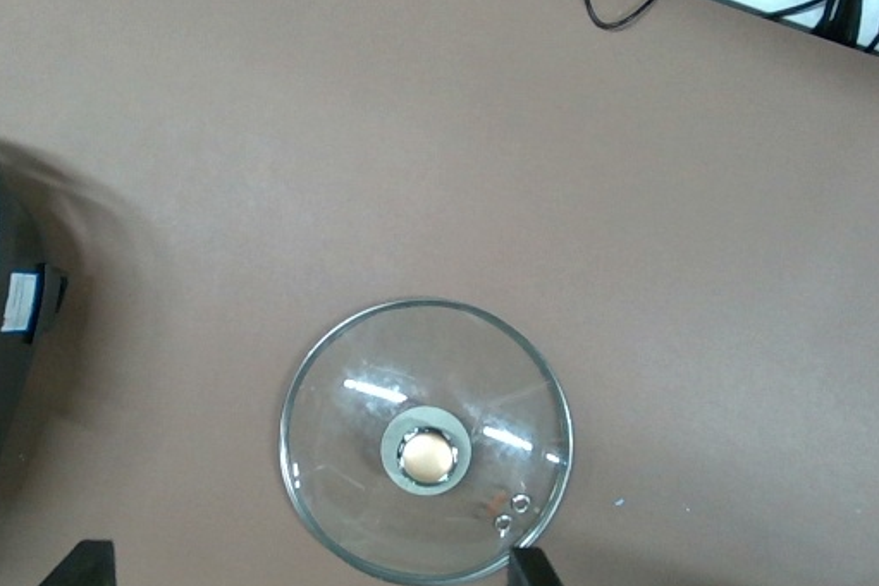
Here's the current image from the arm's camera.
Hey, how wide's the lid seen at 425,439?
242 millimeters
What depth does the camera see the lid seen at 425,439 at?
499 millimeters
